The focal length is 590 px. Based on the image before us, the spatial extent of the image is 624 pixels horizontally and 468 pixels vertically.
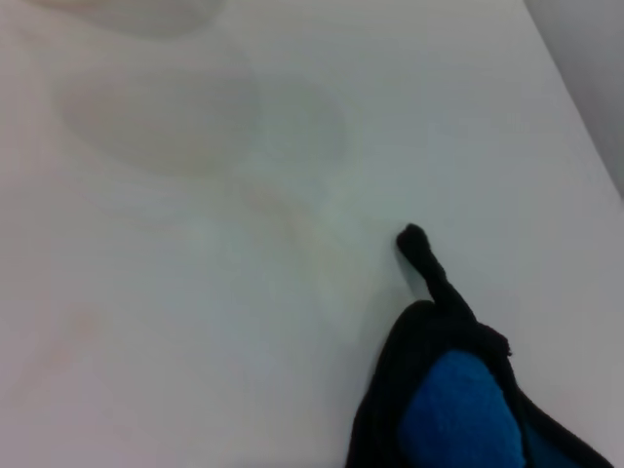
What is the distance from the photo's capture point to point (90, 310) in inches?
6.23

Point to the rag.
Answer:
(458, 418)

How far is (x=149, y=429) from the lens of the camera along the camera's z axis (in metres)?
0.153

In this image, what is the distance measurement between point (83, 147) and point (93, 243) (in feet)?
0.102

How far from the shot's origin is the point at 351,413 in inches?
7.08

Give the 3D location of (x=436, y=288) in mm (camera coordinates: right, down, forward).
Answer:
(42, 19, 213)

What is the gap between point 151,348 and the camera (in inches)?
6.34

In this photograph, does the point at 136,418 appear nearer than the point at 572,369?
Yes

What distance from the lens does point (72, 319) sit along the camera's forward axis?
0.155 m

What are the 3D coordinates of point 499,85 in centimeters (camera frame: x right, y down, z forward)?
(8.8, -7.3, 28.8)

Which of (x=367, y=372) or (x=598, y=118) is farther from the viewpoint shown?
(x=598, y=118)

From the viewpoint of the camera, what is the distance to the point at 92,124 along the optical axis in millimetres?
182

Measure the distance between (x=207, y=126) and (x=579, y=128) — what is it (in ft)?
0.656

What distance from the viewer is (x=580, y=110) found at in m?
0.330

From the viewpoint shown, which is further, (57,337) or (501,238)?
(501,238)

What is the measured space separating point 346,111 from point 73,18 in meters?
0.102

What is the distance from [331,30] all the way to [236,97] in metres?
0.063

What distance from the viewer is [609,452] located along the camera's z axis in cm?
22.1
